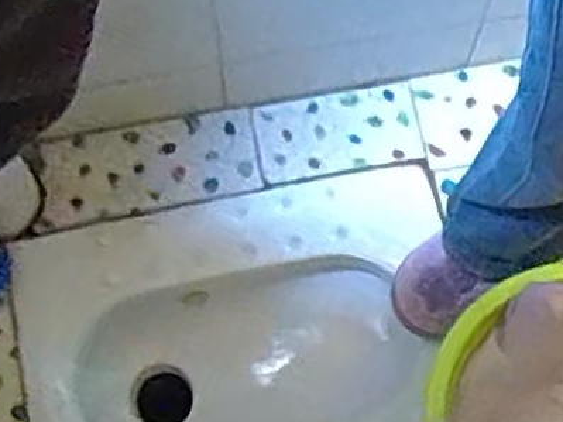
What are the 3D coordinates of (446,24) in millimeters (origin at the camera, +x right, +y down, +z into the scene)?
(206, -232, 1165)

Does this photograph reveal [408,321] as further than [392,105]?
No

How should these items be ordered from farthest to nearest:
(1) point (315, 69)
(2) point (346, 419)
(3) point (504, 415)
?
1. (1) point (315, 69)
2. (2) point (346, 419)
3. (3) point (504, 415)

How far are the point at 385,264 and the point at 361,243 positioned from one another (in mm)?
43

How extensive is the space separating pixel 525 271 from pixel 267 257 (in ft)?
1.093

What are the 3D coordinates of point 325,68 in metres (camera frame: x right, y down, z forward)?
(0.058, -0.187, 1.236)

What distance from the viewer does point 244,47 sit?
3.733 ft

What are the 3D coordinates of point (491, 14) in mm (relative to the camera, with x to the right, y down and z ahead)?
(259, -241, 1150)

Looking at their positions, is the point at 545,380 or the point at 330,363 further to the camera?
the point at 330,363

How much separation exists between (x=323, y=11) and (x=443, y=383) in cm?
44.8

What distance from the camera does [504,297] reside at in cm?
102.6

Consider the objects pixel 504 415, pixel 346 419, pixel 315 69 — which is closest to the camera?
pixel 504 415

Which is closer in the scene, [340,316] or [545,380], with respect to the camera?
[545,380]

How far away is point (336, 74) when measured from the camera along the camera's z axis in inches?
49.67

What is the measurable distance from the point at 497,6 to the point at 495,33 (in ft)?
0.189

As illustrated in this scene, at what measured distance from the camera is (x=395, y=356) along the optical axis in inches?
44.30

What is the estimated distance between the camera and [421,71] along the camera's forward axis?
1.270 metres

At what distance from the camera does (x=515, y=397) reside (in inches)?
38.79

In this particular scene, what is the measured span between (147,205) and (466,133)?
423mm

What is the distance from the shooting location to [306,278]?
122.9 cm

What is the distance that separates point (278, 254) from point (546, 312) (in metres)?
0.349

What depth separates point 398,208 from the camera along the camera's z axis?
1208 mm

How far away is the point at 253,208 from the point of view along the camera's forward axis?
1.220 m
